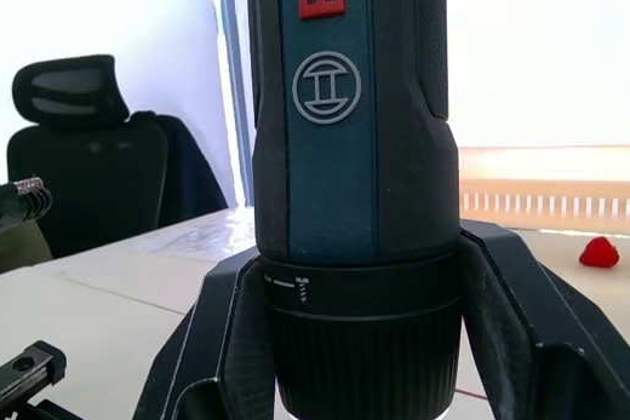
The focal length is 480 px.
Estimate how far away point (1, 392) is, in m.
0.13
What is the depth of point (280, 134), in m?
0.08
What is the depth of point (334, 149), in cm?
7.7
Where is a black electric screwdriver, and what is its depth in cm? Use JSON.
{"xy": [356, 154], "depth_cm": 7.6}
